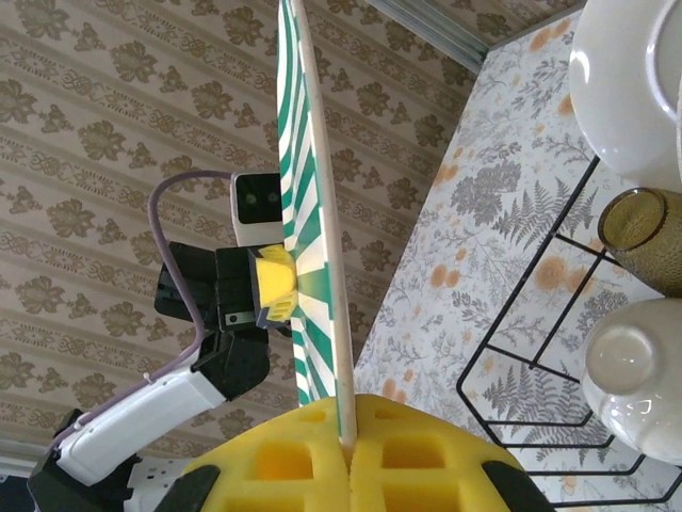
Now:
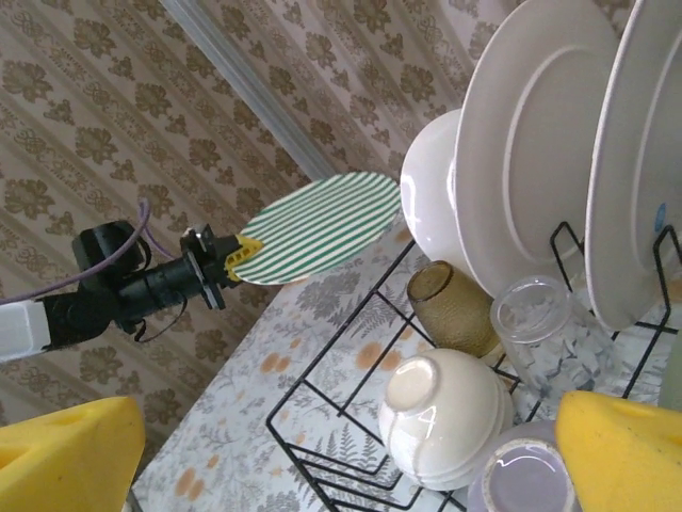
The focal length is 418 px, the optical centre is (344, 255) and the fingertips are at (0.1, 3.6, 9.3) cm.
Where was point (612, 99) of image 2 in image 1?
out of view
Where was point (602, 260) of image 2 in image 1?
out of view
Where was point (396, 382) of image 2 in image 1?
[601, 353]
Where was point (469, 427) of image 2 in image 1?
out of view
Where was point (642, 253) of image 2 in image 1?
out of view
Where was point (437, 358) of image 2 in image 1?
[656, 329]
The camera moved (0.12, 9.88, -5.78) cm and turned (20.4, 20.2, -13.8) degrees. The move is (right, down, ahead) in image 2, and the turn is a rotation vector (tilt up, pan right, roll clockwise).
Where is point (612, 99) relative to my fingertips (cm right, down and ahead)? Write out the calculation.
Same point in image 1: out of view, so can't triangulate
Estimated depth ≈ 19.4 cm
Right of the camera ≈ 12.6 cm
Down from the camera ≈ -7.4 cm
From the fingertips = (right, down, depth) - fingertips = (12.6, -7.4, 19.4) - (0.1, 3.6, 9.3) = (12.5, -11.0, 10.1) cm
Between the fingers? no
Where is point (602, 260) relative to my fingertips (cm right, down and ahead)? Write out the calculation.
Same point in image 1: out of view, so can't triangulate
Estimated depth ≈ 22.8 cm
Right of the camera ≈ 14.3 cm
Down from the camera ≈ 0.3 cm
From the fingertips = (right, down, depth) - fingertips = (14.3, 0.3, 22.8) - (0.1, 3.6, 9.3) = (14.2, -3.3, 13.5) cm
Between the fingers? no
